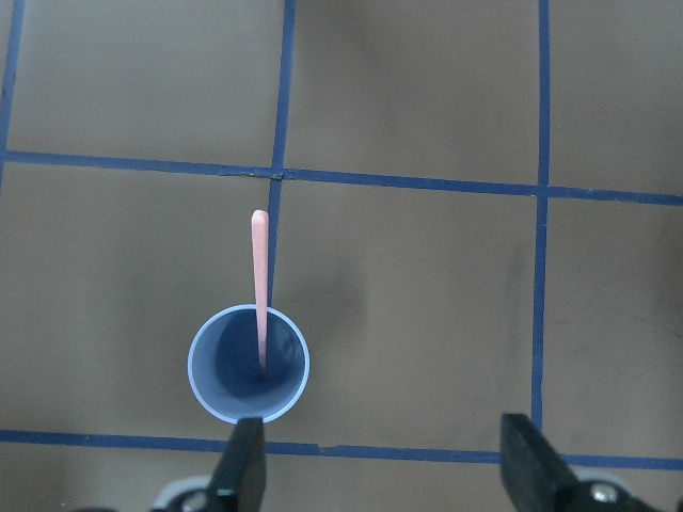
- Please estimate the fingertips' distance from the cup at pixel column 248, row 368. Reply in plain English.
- 283 mm, roughly.
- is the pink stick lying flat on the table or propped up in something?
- it's propped up inside the blue cup.
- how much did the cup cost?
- can't tell from the photo
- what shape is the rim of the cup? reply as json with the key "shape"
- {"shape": "round"}
